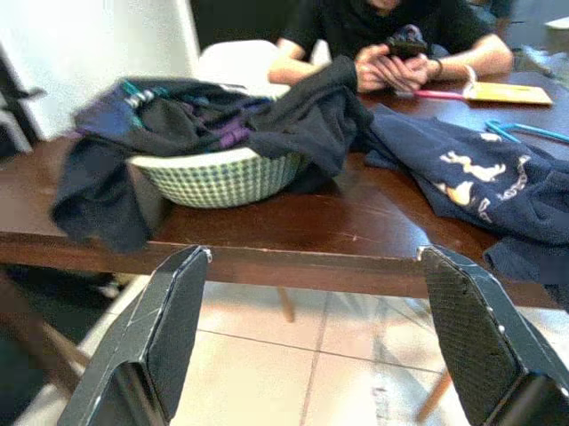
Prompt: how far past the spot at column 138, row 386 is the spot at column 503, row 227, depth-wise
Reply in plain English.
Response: By about 26.2 centimeters.

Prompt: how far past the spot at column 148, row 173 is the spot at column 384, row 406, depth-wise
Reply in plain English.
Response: By about 57.7 centimeters.

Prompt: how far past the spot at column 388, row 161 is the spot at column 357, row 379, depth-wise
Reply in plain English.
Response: By about 51.1 centimeters.

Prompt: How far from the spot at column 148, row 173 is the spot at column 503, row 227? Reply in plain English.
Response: 34.0 centimeters or so.

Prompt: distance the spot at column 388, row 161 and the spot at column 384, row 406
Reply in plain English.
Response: Just about 73.5 centimeters.

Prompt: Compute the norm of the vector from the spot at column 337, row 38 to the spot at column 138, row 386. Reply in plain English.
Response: Straight line: 106.7 centimeters.

